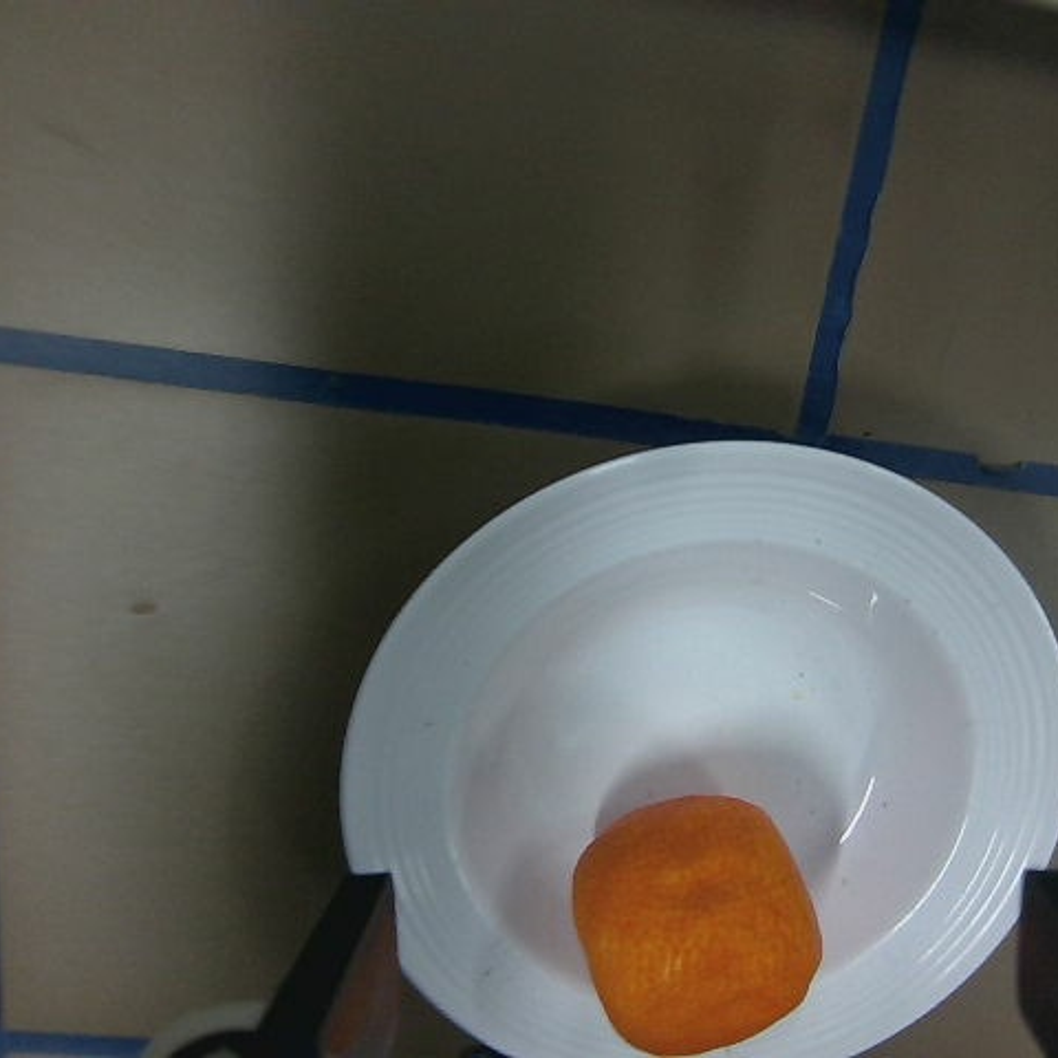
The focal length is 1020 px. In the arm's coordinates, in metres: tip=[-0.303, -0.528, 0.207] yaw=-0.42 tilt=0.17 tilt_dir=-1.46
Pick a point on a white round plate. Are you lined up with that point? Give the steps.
White round plate: at (761, 622)
Going straight down, the gripper lands at: (611, 586)
Gap right in the picture ≈ 0.051 m
Gap up in the picture ≈ -0.019 m
Picture right, in the arm's axes = (cos(yaw), sin(yaw)) = (cos(-0.42), sin(-0.42)) = (0.913, -0.408)
Picture up, in the arm's axes = (-sin(yaw), cos(yaw)) = (0.408, 0.913)
Move = gap right × picture right + gap up × picture up = 0.051 × (0.913, -0.408) + (-0.019) × (0.408, 0.913) = (0.039, -0.038) m
Target = tip + move = (-0.303, -0.528) + (0.039, -0.038) = (-0.264, -0.566) m
Length of the move = √(0.039² + (-0.038)²) = 0.054 m
Lined up (within 0.02 m)? 0.054 ≥ 0.02, so no
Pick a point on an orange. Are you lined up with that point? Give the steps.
Orange: at (693, 904)
Going straight down, the gripper lands at: (611, 586)
Gap right in the picture ≈ 0.020 m
Gap up in the picture ≈ -0.083 m
Picture right, in the arm's axes = (cos(yaw), sin(yaw)) = (cos(-0.42), sin(-0.42)) = (0.913, -0.408)
Picture up, in the arm's axes = (-sin(yaw), cos(yaw)) = (0.408, 0.913)
Move = gap right × picture right + gap up × picture up = 0.020 × (0.913, -0.408) + (-0.083) × (0.408, 0.913) = (-0.016, -0.084) m
Target = tip + move = (-0.303, -0.528) + (-0.016, -0.084) = (-0.319, -0.612) m
Length of the move = √((-0.016)² + (-0.084)²) = 0.086 m
Lined up (within 0.02 m)? 0.086 ≥ 0.02, so no
